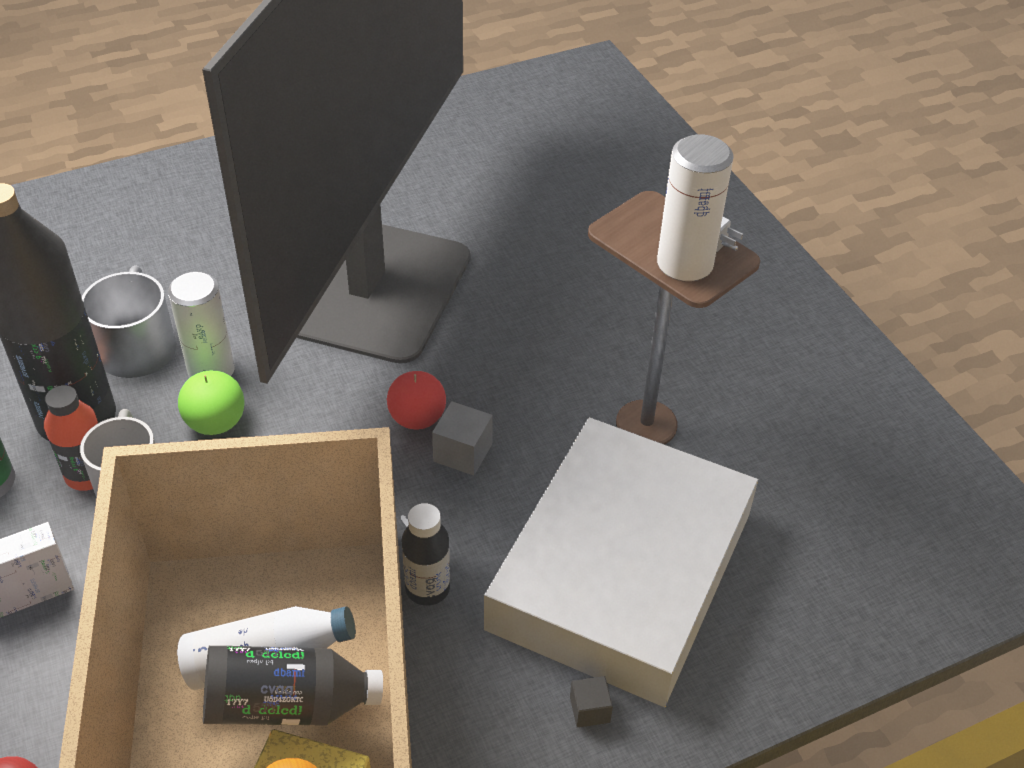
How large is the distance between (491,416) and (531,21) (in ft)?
7.037

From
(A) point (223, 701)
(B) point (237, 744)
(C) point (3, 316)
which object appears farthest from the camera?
(C) point (3, 316)

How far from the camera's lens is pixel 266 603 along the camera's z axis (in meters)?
1.235

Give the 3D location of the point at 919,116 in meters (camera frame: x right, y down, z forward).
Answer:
(0.973, -0.639, 3.004)

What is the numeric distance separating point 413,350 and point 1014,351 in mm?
1491

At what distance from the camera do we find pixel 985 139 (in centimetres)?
294.6

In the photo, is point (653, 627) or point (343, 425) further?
point (343, 425)

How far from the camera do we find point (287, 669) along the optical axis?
106.2 cm

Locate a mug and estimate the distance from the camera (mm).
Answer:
(126, 307), 1478 mm

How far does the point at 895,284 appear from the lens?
2.596 meters

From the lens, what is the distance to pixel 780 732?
1155mm

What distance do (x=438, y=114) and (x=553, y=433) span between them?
61.8 centimetres

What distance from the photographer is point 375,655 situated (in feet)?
3.930

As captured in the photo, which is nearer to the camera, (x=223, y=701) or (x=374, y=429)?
(x=223, y=701)

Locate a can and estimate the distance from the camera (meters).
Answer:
(201, 324), 1.358 meters

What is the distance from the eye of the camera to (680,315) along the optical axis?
152.9cm

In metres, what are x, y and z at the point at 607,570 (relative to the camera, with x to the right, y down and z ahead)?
(0.091, 0.178, 1.198)

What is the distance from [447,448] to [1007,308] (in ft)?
5.371

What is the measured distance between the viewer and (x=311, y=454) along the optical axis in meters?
1.172
